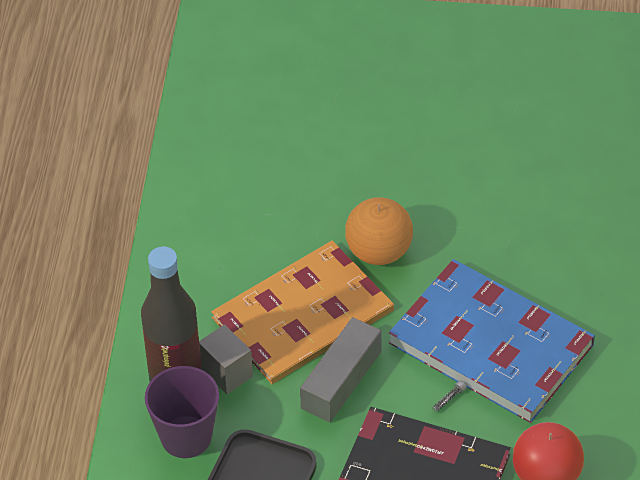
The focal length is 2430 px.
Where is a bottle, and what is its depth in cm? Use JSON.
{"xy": [168, 317], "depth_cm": 260.4}
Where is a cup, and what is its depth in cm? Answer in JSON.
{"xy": [183, 409], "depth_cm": 270.1}
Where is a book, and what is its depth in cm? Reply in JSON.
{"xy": [491, 340], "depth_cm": 274.6}
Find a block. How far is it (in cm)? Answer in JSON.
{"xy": [226, 359], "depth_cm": 269.9}
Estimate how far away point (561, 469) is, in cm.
259.0
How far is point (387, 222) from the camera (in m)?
2.794
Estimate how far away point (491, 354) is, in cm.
273.4
